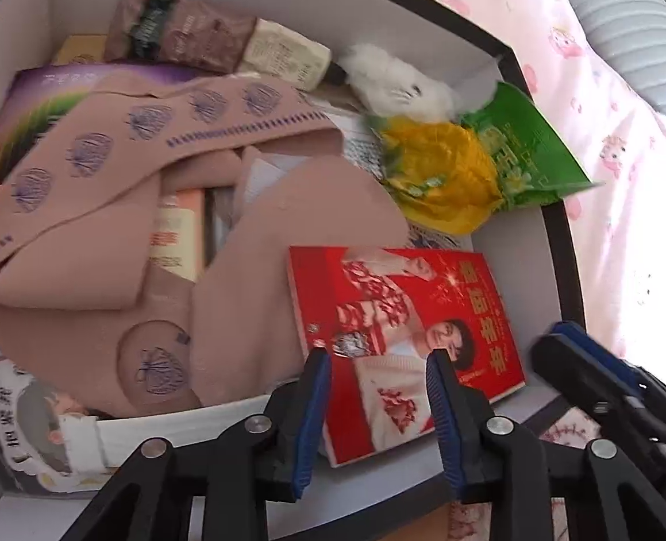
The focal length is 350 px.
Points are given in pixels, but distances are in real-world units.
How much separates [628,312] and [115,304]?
457 mm

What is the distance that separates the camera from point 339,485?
0.370 ft

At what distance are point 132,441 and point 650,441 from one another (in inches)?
6.67

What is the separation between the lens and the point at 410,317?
6.32 inches

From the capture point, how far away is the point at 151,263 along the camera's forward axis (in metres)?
0.118

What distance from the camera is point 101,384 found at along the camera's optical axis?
101mm

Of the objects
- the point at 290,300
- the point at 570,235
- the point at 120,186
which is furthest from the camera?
the point at 570,235

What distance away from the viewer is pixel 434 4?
0.509 ft

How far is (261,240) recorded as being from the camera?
0.141 meters

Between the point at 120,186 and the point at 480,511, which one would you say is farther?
the point at 480,511

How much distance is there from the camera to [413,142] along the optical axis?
189 millimetres

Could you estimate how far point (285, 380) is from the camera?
5.15 inches

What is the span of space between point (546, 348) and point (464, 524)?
148 mm

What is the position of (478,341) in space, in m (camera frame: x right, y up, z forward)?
(0.079, -0.039, 0.179)

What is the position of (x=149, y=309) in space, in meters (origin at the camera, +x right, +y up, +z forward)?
(-0.067, -0.014, 0.115)

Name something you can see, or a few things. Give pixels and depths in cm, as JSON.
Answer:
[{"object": "box", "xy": [368, 511], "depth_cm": 9.3}, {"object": "brown tube", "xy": [188, 33], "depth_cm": 13.9}, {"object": "beige cloth", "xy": [100, 254], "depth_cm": 10.3}, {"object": "white plush toy", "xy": [401, 84], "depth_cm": 19.3}, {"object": "red packet", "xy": [407, 331], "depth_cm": 15.6}, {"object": "green-yellow snack bag", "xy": [470, 165], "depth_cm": 16.6}]

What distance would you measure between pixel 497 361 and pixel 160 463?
6.93 inches

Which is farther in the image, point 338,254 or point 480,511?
point 480,511
